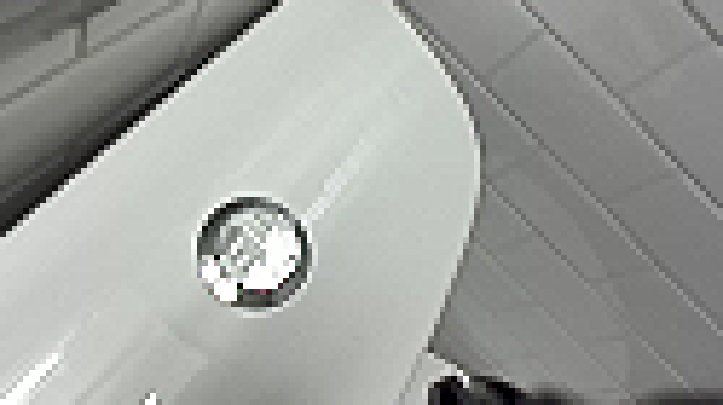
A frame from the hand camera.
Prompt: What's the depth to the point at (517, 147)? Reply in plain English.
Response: In camera coordinates, the point at (517, 147) has a depth of 48.3cm.

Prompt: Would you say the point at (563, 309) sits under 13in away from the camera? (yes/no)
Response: no

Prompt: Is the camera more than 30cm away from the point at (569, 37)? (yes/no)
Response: yes

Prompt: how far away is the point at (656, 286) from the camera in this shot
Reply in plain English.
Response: The point at (656, 286) sits 49.8cm from the camera.

